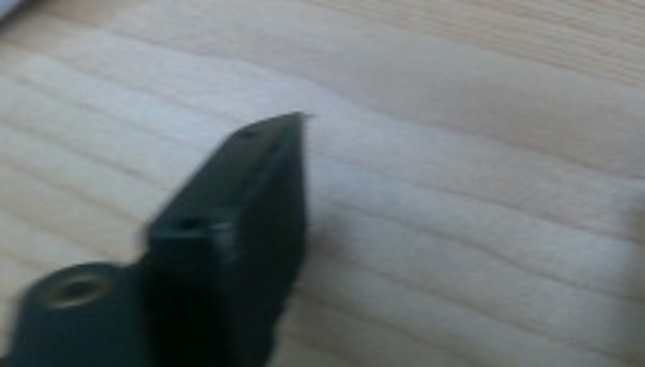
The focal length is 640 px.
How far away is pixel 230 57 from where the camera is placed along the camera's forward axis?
0.421ft

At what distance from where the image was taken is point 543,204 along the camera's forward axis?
0.347 feet

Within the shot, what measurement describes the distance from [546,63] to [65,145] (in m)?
0.091

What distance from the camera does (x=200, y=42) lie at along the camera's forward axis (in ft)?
0.430

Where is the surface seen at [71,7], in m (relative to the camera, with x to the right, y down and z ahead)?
(-0.051, -0.037, 0.140)

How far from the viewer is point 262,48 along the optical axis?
0.128 meters

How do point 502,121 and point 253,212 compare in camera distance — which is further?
point 502,121

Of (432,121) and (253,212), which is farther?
(432,121)

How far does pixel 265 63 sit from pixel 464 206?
4.8 cm

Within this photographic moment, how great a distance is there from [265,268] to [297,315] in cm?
3.1

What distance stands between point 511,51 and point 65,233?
8.7 centimetres

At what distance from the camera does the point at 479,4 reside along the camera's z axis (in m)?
0.125

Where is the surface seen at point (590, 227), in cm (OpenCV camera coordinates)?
(4.6, 0.8, 10.3)

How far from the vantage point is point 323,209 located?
4.42 inches

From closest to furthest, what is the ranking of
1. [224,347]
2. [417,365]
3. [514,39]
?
[224,347]
[417,365]
[514,39]

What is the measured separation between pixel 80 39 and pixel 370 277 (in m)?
0.077

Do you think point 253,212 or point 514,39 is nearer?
point 253,212

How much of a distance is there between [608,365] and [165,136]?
0.086 metres

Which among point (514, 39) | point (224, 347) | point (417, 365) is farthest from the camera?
point (514, 39)

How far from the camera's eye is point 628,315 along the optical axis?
0.316ft

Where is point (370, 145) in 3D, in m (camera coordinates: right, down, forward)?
(0.009, -0.007, 0.116)

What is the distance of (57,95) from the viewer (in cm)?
13.0

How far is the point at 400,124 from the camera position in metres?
0.117
